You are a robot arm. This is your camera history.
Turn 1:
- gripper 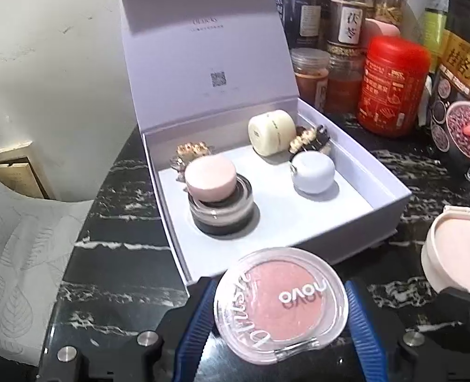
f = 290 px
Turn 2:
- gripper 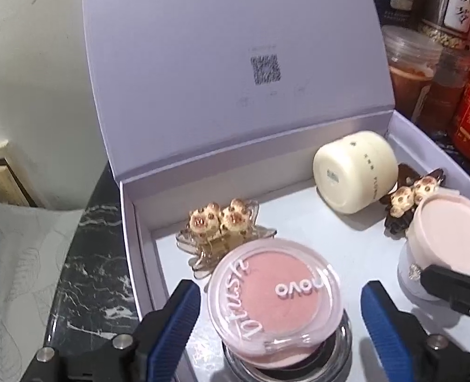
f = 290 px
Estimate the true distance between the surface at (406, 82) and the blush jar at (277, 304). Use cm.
21.0
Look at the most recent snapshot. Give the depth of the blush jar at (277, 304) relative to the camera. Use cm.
10.7
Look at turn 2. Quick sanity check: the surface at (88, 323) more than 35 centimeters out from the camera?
No.
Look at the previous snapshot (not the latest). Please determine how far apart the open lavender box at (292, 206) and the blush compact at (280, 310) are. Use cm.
21.0
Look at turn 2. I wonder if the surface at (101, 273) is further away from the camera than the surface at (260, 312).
Yes.
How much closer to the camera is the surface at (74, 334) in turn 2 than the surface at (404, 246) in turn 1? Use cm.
9.8
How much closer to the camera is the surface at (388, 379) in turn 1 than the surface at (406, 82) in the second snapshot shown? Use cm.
14.4
